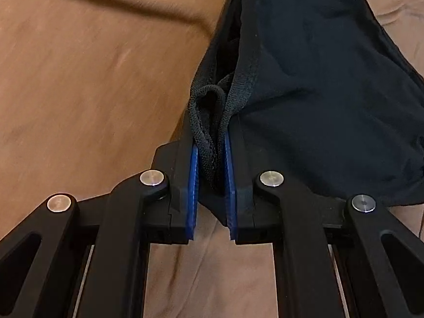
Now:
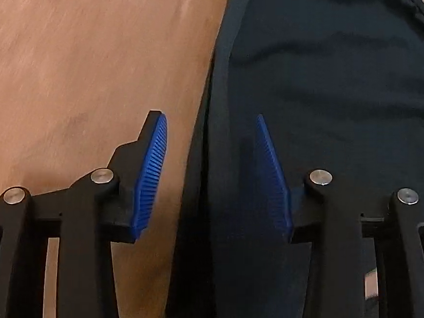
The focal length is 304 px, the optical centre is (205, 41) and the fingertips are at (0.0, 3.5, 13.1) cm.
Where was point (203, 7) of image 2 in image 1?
[138, 59]
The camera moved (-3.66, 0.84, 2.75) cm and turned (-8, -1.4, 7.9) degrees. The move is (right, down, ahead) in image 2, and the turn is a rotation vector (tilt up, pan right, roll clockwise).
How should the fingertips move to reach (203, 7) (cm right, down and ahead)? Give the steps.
Same point in image 1: (138, 59)
Lens distortion: small
Corrected for the turn = (138, 59) rotated by (8, 1.4, -7.9) degrees = (146, 25)
Disparity in x = 146 - 203 = -57 px
Pixels from centre = 146 - 205 = -59 px
Depth = (focal length · move right - pixels from centre · move ahead) / disparity = (304 · (-3.66) - (-59) · 2.75) / (-57) = (-1112.64 - (-162.25)) / (-57) = -950.39 / (-57) = 16.7 cm
Right of the camera = (x - centre x) · depth / focal length = (203 - 205) · 16.7 / 304 = -0.1 cm
Down from the camera = (y - centre y) · depth / focal length = (7 - 41) · 16.7 / 304 = -1.9 cm
Offset = (right, down, depth) - fingertips = (-0.1, -1.9, 16.7) - (0.0, 3.5, 13.1) = (-0.1, -5.4, 3.6) cm
Would closing now pinch that exact spot? no
